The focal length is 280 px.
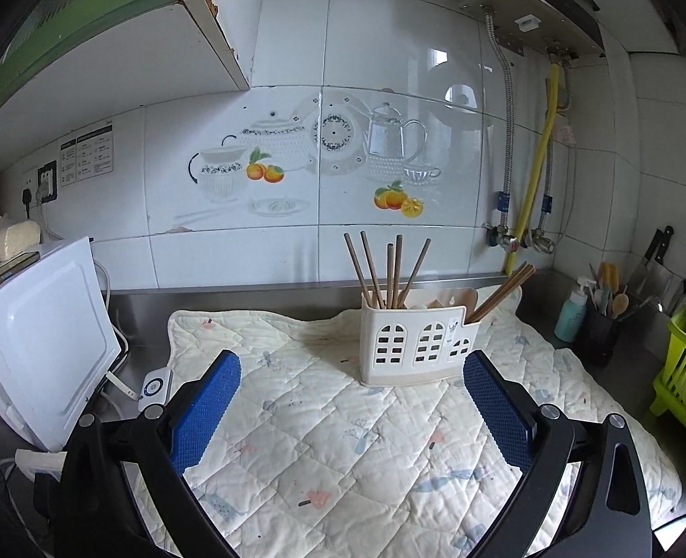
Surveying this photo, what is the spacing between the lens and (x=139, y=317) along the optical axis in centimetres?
46.7

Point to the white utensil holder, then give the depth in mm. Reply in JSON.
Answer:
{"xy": [417, 349], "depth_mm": 401}

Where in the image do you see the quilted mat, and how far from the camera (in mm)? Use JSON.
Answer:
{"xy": [349, 456], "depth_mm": 299}

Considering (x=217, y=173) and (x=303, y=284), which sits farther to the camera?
(x=303, y=284)

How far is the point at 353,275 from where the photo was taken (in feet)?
1.766

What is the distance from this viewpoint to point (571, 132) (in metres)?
0.441

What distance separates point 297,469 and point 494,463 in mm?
251

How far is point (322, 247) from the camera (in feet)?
1.659

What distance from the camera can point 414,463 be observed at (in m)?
0.285

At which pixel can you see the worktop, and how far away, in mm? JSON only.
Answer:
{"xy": [259, 300], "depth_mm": 494}

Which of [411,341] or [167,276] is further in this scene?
[167,276]

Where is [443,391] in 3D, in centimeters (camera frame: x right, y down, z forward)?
(16.2, 18.4, 40.3)

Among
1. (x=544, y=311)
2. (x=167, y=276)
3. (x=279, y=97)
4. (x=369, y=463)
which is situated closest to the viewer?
(x=369, y=463)

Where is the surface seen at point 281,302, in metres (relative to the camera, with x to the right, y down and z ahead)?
(-0.114, 0.044, 0.502)

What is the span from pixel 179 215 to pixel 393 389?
1.558 ft

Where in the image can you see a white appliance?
[43, 334]

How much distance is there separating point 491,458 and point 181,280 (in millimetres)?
596

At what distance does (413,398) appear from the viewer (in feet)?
1.294

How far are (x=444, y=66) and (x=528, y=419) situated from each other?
0.591 metres

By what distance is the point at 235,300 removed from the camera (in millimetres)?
486

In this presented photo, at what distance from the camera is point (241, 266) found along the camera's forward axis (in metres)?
0.491
